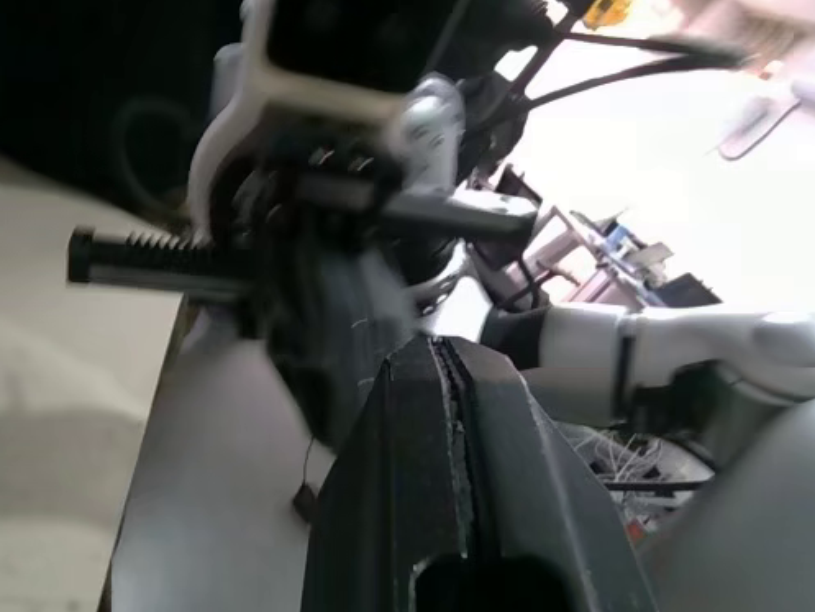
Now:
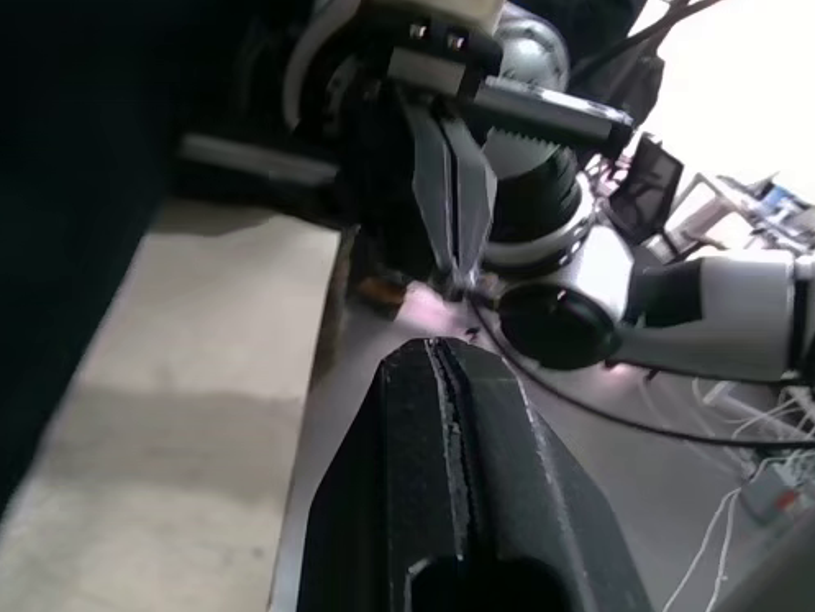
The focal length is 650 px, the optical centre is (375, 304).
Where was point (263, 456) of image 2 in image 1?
[92, 489]
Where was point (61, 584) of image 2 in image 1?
out of view
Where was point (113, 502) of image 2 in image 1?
out of view
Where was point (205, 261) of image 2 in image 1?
[47, 257]
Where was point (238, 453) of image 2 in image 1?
[63, 485]
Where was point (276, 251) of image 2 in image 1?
hidden
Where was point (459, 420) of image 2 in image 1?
on the gripper
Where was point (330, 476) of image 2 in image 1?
on the gripper
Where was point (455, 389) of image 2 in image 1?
on the gripper
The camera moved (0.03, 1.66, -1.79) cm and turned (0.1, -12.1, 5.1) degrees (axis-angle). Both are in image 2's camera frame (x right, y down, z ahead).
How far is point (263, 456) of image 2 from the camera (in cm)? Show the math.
Same point in image 1: (92, 489)
Lens distortion: small
Corrected for the turn = (92, 489) rotated by (-0.1, 12.1, -5.1) degrees = (259, 496)
Shift in y = 496 - 456 = 40 px
Pixels from centre = 496 - 304 = 192 px
Depth = (focal length · move down - pixels from centre · move ahead) / shift = (650 · 1.66 - 192 · (-1.79)) / 40 = (1079 - (-343.68)) / 40 = 1422.68 / 40 = 35.6 cm
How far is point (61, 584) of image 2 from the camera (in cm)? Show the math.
Same point in image 1: out of view, so can't triangulate
Estimated depth ≈ 24.7 cm
